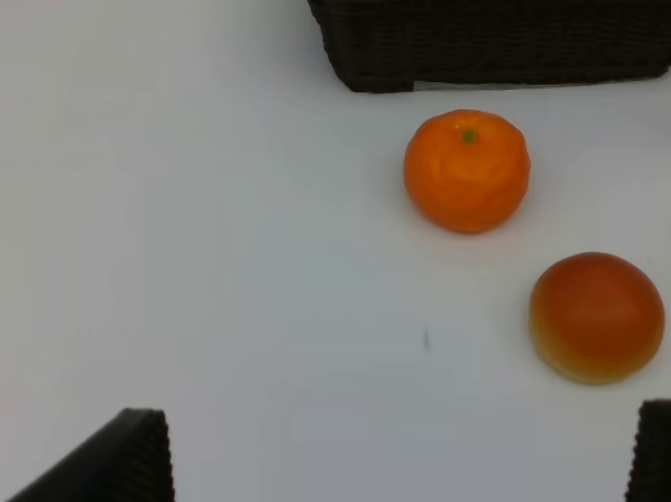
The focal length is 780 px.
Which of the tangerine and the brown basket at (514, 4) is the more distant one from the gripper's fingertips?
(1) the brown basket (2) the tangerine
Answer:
1
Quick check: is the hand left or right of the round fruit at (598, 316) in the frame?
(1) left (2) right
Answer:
1
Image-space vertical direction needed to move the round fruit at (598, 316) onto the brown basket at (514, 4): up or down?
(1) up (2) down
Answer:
1
